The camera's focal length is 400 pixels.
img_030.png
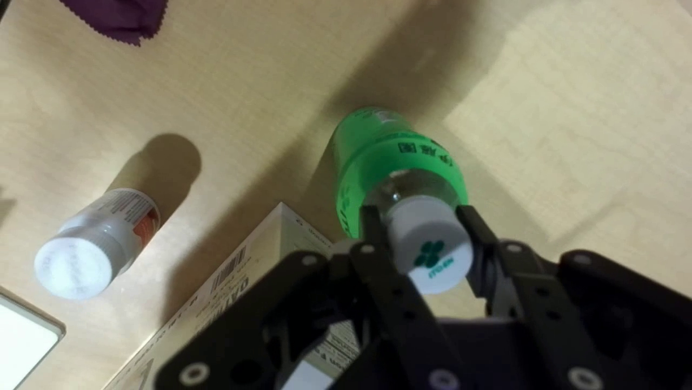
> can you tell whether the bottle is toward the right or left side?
left
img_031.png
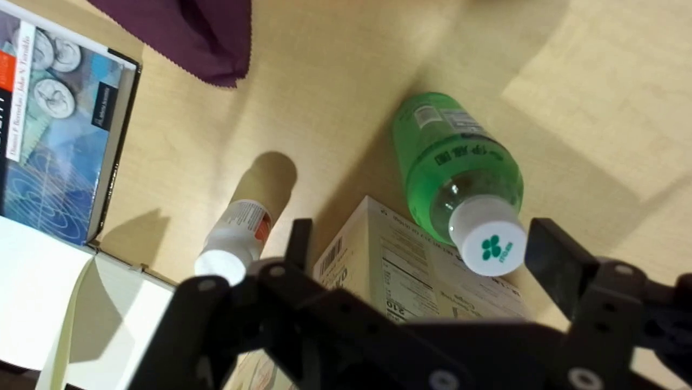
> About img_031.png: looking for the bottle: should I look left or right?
right
